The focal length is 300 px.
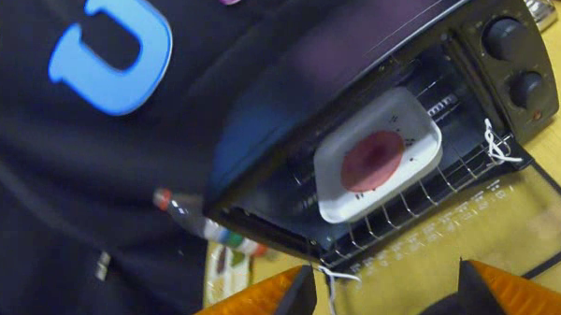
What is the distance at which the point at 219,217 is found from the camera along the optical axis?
0.263 m

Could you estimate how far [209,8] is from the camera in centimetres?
55.5

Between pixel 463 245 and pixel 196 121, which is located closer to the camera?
pixel 463 245

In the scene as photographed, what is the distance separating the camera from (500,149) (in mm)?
208

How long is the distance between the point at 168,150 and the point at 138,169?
12.3cm

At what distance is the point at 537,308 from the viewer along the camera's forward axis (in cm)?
6.4

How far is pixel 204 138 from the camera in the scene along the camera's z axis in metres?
0.738

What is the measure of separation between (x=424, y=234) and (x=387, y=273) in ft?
0.209

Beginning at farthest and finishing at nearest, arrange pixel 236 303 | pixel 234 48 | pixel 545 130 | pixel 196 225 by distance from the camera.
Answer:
pixel 234 48 → pixel 196 225 → pixel 545 130 → pixel 236 303

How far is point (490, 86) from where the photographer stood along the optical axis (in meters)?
0.177

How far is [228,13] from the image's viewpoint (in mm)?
562

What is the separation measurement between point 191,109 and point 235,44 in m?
0.201

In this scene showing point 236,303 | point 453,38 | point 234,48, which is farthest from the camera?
point 234,48

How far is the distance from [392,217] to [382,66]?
0.176 m

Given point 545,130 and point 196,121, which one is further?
point 196,121

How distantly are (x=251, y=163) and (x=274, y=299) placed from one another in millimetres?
128

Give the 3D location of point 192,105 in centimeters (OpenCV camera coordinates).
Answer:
(-21.6, -13.2, 68.4)

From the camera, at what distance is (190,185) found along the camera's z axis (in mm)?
818

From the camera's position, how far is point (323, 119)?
195 millimetres

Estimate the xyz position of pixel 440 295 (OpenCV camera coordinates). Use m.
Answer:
(0.135, 0.154, 0.224)

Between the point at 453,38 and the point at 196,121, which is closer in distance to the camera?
the point at 453,38

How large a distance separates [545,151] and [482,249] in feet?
0.441

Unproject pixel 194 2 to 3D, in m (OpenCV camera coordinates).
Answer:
(-0.214, -0.357, 0.543)
